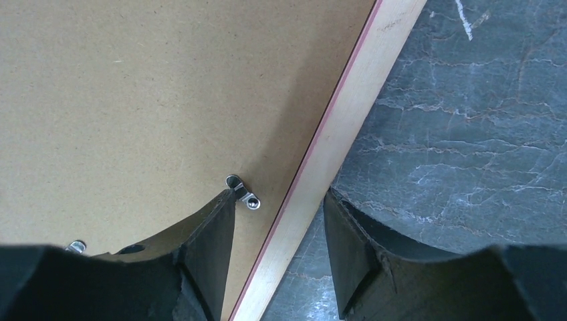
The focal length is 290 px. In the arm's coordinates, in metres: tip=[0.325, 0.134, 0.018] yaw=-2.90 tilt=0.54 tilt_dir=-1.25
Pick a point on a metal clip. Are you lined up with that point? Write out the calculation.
Metal clip: pixel (235, 183)
Spot straight below the gripper: (279, 188)
Error right in the picture ≈ -0.023 m
Error up in the picture ≈ 0.003 m
Picture right, in the arm's axes = (cos(yaw), sin(yaw)) = (cos(-2.90), sin(-2.90)) = (-0.971, -0.239)
Picture up, in the arm's axes = (-sin(yaw), cos(yaw)) = (0.239, -0.971)
Move = error right × picture right + error up × picture up = -0.023 × (-0.971, -0.239) + 0.003 × (0.239, -0.971) = (0.023, 0.003) m
Goal = tip + move = (0.325, 0.134) + (0.023, 0.003) = (0.348, 0.137) m
Distance to move = √(0.023² + 0.003²) = 0.023 m
Lined up (within 0.02 m)? 0.023 ≥ 0.02, so no
